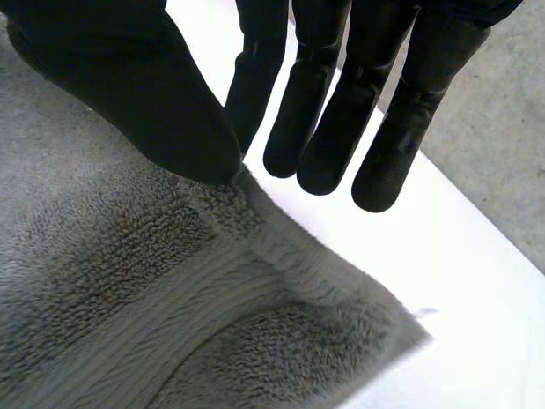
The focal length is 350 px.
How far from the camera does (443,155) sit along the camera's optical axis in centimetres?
61.0

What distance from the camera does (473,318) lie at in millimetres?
439

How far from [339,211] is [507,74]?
33.9cm

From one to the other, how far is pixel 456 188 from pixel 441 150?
2.82 inches

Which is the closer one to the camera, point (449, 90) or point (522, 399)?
point (522, 399)

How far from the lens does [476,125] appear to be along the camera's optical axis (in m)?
0.564

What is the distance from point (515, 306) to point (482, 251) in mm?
88

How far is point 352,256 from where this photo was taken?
0.428 m

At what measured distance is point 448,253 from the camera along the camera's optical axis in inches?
19.76

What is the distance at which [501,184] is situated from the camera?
0.571m

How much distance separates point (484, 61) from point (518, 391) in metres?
0.453

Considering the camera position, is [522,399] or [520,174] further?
[520,174]

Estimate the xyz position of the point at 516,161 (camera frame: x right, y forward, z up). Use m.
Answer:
(0.387, 0.548, 0.068)

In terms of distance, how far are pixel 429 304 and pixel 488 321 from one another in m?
0.086

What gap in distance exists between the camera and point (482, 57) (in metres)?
0.530

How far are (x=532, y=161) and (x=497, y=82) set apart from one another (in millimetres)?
134

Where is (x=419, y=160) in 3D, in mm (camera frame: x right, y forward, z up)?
(256, 605, 76)

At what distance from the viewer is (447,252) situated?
501mm

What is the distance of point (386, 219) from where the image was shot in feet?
1.614

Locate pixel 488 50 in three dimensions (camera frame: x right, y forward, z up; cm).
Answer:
(32.7, 52.2, 23.3)
